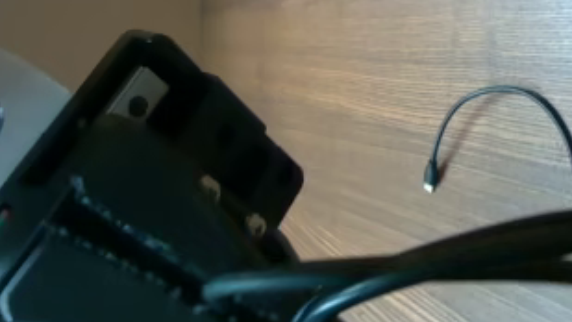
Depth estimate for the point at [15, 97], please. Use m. 0.151 m
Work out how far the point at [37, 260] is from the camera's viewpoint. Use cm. 13.7 cm
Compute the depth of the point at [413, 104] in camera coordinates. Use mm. 444 mm
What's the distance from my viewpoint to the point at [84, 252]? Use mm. 135 mm
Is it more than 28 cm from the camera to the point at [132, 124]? no
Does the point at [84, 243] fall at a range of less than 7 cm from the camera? no
